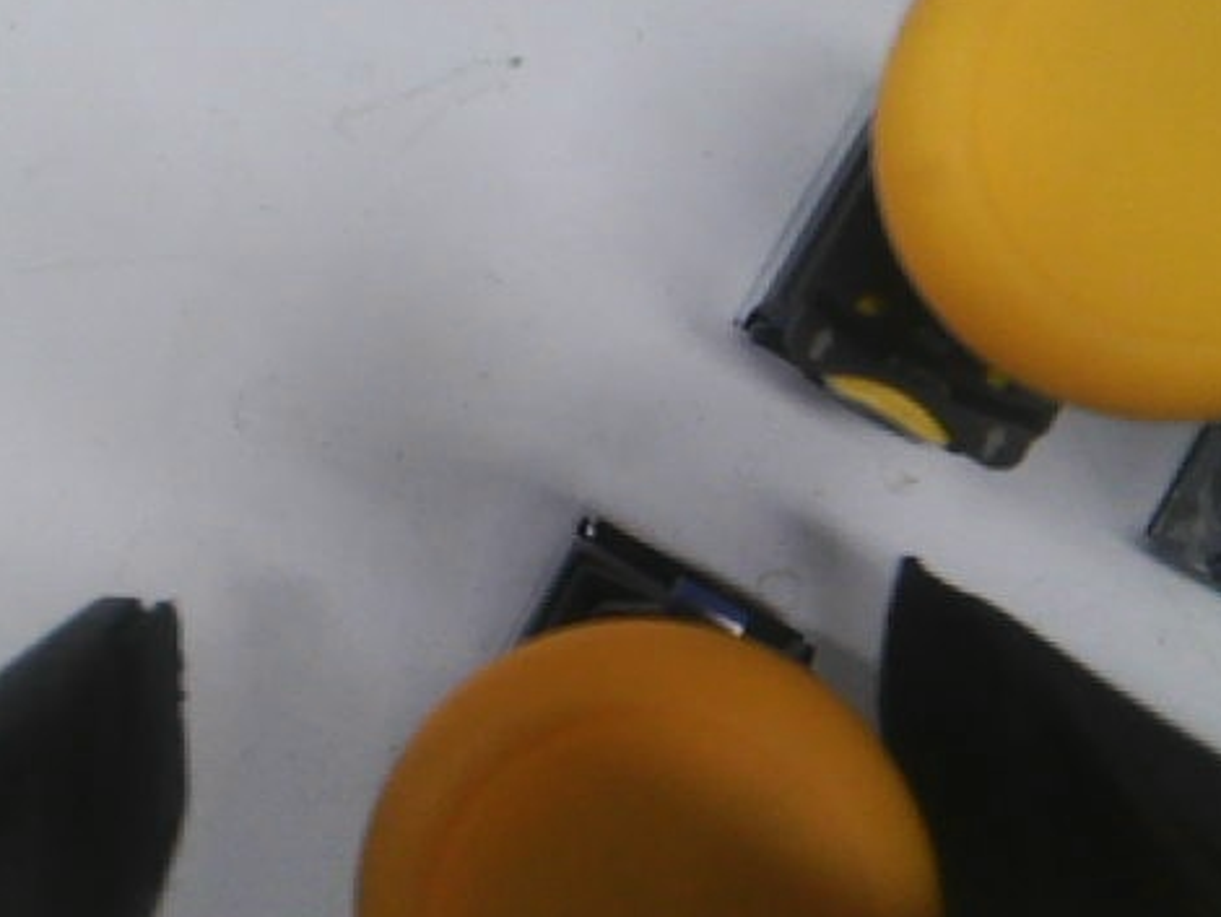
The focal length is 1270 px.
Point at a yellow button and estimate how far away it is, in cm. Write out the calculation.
Pixel: (648, 855)
Edge pixels: (367, 841), (926, 841)
Size in pixels = 926 - 367 = 559 px
Actual size ≈ 3.7 cm
Distance from the camera = focal length * actual size / size in pixels = 1270 * 3.7 / 559 = 8.4 cm
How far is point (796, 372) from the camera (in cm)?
15.8
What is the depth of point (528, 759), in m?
0.082
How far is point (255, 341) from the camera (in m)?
0.161
